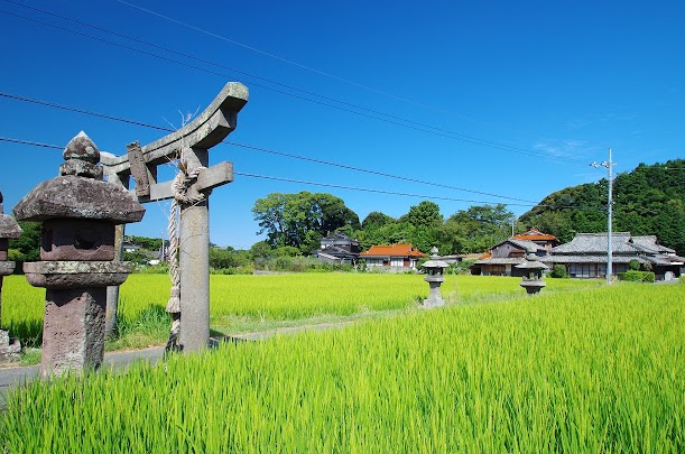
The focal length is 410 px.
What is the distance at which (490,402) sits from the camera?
2221 mm

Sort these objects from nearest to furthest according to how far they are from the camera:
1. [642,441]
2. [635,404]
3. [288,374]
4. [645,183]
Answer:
[642,441] → [635,404] → [288,374] → [645,183]

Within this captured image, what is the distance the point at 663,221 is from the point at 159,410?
6073cm

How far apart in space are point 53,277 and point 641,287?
19.8 m

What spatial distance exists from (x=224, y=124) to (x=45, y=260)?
2.28 m

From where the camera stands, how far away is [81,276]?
9.38 feet

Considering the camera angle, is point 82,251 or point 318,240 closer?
point 82,251

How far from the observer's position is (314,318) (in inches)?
399

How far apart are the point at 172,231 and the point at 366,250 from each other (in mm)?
58078

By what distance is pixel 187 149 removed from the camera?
4.98 meters

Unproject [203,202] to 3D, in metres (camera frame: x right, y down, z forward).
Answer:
(-1.58, -0.28, 4.65)

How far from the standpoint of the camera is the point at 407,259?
53.5m

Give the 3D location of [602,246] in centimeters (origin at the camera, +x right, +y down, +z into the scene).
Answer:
(2641, 197, 4173)

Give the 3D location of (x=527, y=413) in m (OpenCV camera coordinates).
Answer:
(0.98, 0.99, 2.16)

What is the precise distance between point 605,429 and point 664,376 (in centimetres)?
154

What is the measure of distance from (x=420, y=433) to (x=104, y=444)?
1451 millimetres

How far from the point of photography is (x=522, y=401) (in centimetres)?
232

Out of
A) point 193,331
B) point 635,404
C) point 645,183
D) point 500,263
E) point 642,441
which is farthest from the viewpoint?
point 645,183

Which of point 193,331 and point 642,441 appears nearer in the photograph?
point 642,441

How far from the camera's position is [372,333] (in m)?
4.77

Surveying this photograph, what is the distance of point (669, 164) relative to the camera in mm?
68136

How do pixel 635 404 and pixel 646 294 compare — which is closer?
pixel 635 404

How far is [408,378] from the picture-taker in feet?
9.37
